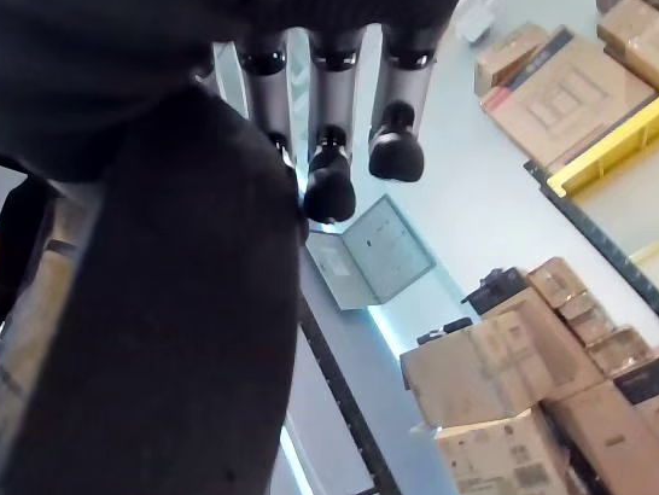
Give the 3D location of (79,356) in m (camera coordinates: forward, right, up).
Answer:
(0.054, -0.037, -0.016)

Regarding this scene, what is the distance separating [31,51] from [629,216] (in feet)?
5.844

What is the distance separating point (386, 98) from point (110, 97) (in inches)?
3.67

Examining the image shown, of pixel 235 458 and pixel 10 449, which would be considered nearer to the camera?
pixel 10 449

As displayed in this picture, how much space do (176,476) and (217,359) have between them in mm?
20

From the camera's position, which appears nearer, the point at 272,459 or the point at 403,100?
the point at 272,459

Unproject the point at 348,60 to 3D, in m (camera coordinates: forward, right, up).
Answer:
(0.119, 0.005, 0.057)

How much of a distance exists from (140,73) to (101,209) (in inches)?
0.85

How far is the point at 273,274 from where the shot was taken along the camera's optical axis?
0.259ft

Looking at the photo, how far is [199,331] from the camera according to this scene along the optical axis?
0.214ft

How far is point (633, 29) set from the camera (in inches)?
53.41

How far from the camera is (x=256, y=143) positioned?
8.4 cm

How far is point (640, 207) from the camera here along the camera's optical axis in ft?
4.710

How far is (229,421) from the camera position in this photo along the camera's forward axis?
0.226 feet

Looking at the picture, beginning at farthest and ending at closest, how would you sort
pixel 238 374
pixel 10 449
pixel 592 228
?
pixel 592 228 → pixel 238 374 → pixel 10 449

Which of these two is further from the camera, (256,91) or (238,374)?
(256,91)

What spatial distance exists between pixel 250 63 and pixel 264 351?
8.5 cm

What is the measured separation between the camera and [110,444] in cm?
5.5

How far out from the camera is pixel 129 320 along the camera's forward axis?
58 mm

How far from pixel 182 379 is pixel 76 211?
3.3 centimetres

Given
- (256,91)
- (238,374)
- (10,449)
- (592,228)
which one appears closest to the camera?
(10,449)

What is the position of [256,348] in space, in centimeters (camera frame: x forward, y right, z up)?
(7.4, -1.4, -2.0)

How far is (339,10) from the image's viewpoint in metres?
0.072
